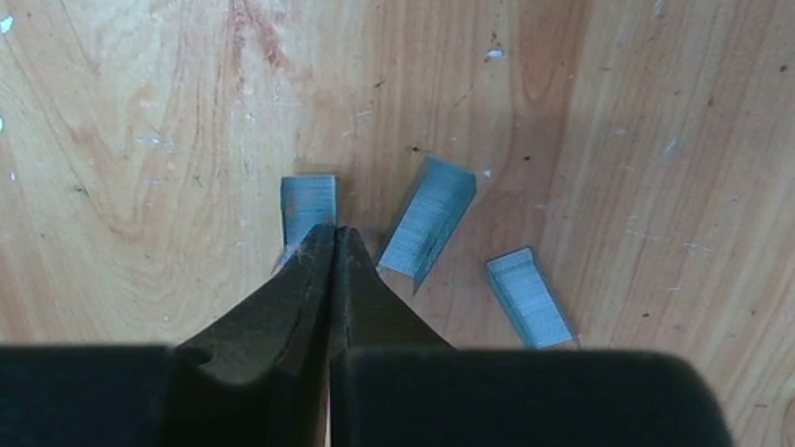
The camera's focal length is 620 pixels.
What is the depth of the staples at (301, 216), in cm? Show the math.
Physical span: about 1.3 cm
Edge pixels: (282, 216), (336, 216)
Span in pixels = 336 - 282 = 54 px
Distance = focal length * physical span / span in pixels = 620 * 1.3 / 54 = 14.9 cm
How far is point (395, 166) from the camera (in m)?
0.147
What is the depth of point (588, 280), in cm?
15.9
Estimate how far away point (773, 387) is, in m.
0.172
